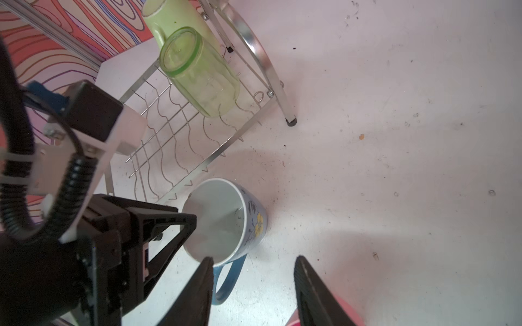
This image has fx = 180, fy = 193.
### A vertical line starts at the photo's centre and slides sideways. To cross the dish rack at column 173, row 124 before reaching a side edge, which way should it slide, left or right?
left

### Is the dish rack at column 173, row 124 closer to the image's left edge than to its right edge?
yes

